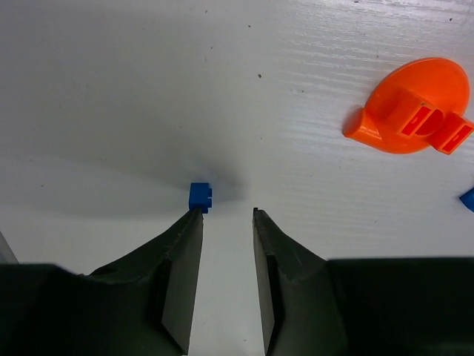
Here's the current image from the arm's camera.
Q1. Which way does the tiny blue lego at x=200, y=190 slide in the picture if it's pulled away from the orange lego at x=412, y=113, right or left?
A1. left

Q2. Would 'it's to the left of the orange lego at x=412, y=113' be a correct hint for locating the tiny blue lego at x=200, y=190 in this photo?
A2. yes

